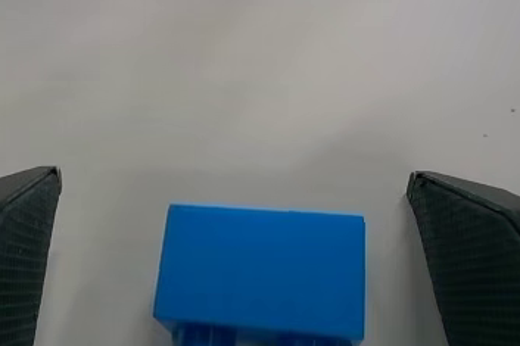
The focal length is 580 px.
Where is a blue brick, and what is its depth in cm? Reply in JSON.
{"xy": [261, 274], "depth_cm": 8.6}
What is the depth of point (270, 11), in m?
0.129
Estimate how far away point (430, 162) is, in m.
0.107
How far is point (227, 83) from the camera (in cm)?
12.2
